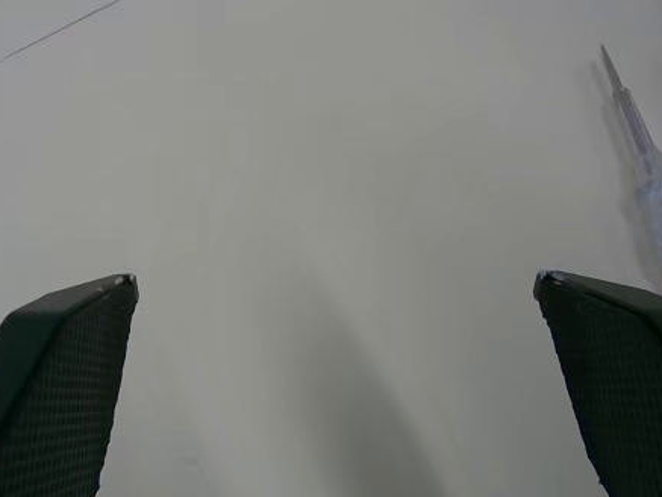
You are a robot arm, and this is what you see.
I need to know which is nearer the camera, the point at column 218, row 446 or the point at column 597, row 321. the point at column 597, row 321
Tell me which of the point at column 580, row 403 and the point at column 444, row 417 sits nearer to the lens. Pretty sure it's the point at column 580, row 403.
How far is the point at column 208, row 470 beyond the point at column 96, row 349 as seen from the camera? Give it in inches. 3.1 in.
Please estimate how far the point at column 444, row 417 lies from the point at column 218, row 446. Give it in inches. Roughly 2.4 in in a straight line.
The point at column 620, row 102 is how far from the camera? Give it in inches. It's about 8.2 in away.
